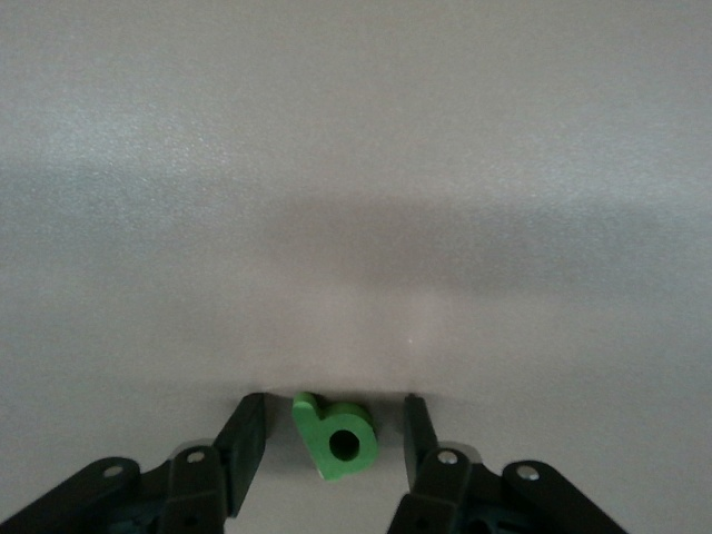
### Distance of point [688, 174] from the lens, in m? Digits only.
0.144

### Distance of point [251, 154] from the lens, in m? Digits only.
0.140

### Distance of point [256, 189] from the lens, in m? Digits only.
0.142

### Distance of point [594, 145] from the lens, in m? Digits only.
0.142

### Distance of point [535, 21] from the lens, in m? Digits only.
0.136

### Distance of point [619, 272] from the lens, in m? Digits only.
0.149

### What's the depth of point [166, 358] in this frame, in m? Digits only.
0.150

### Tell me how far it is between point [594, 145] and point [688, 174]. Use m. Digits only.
0.034

